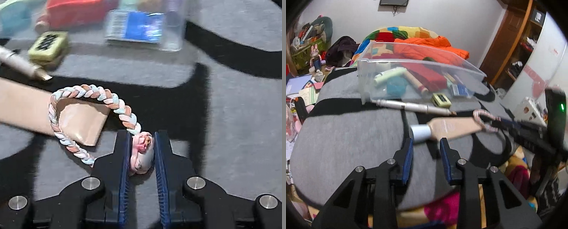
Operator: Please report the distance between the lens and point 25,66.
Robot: 17.3 cm.
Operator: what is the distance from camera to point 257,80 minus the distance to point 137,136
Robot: 4.3 cm.
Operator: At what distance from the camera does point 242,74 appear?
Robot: 17.3 cm.
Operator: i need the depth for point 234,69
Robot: 17.7 cm.
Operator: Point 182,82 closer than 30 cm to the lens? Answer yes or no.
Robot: Yes.
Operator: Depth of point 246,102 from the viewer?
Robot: 15.8 cm.
